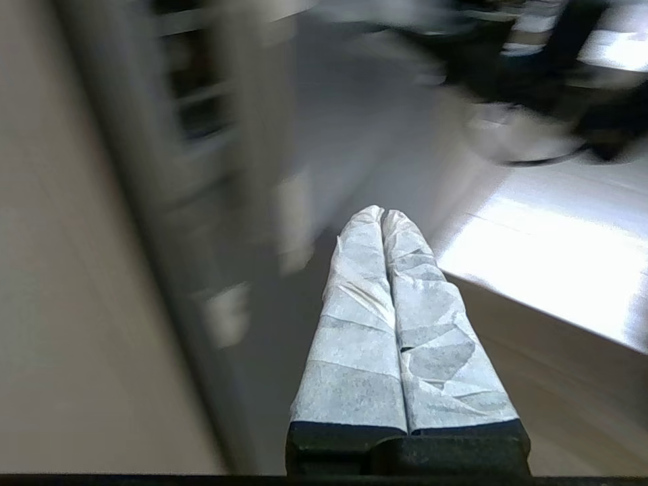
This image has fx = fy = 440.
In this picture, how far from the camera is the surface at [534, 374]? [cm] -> 121 cm
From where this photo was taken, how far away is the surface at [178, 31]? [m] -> 0.38 m
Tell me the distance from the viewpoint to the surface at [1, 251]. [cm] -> 37 cm
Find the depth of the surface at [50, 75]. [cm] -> 36 cm
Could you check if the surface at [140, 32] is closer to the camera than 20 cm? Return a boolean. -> false
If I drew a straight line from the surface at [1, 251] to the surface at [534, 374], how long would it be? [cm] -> 126 cm
